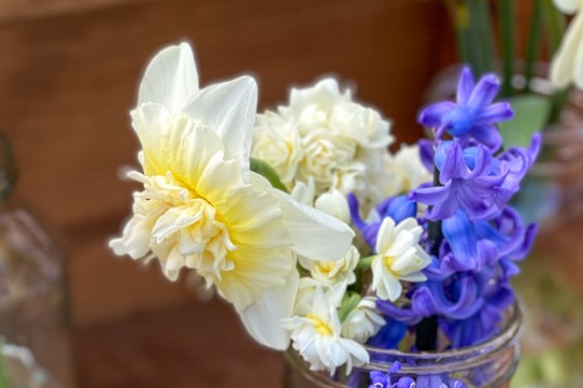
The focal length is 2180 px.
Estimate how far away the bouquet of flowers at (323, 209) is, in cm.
63.2
